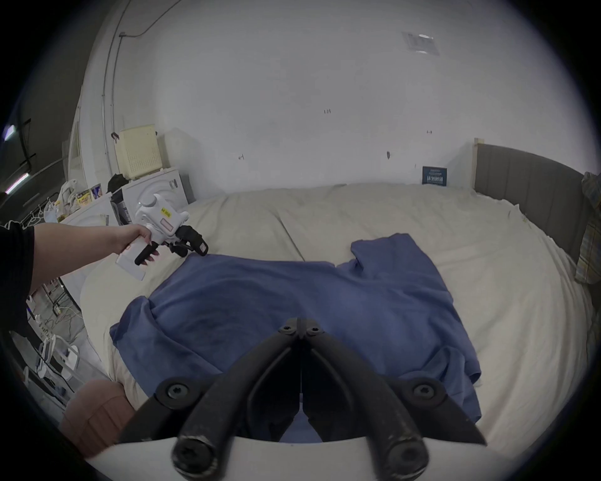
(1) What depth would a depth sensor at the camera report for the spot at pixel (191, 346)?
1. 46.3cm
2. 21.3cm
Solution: 2
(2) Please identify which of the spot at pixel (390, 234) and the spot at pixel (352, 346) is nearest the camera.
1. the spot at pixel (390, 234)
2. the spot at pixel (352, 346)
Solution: 2
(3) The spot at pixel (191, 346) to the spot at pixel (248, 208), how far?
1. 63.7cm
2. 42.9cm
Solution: 1
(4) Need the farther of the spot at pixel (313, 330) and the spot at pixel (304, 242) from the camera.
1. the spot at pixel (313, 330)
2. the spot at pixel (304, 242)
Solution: 2
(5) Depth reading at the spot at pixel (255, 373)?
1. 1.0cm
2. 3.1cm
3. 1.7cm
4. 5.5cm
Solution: 4
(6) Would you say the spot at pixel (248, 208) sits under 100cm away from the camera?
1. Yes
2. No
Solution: 1
